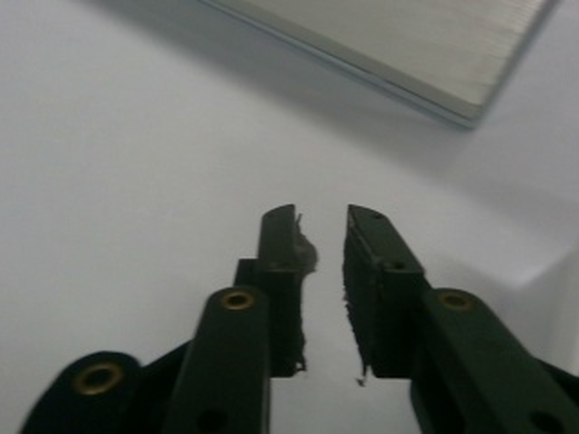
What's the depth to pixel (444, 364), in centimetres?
About 6.1 centimetres

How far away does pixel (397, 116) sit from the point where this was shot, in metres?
About 0.211 metres

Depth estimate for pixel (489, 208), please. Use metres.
About 0.184 metres

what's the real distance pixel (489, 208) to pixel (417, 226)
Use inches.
About 1.5 inches

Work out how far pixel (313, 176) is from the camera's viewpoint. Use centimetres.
About 19.2 centimetres

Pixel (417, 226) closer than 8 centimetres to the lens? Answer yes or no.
No

